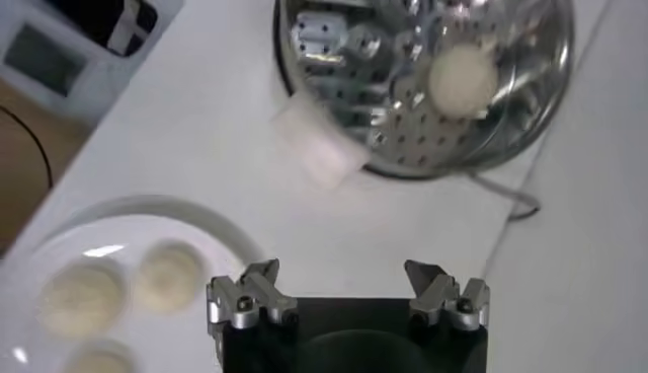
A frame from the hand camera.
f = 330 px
At what distance from the camera does the spot at (62,220) appear?
approximately 40.4 cm

What's the camera's distance to the baozi at (463,79)?
approximately 34.5 cm

What is the distance between the camera and the steamer at (405,113)?
approximately 35.6 cm

